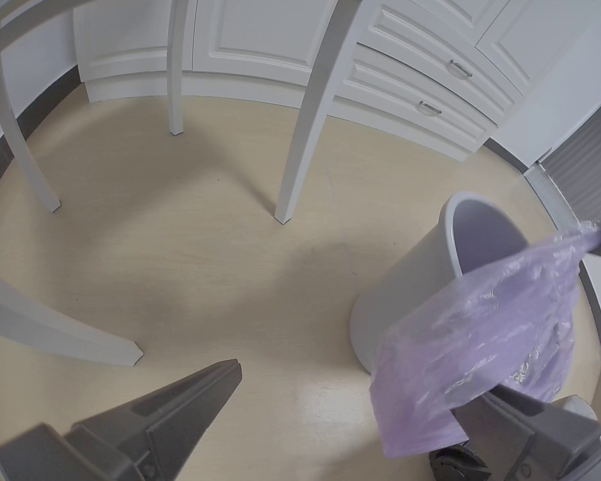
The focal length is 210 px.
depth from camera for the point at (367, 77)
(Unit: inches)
22.6
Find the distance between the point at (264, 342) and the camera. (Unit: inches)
11.5
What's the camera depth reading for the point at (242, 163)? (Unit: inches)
18.8
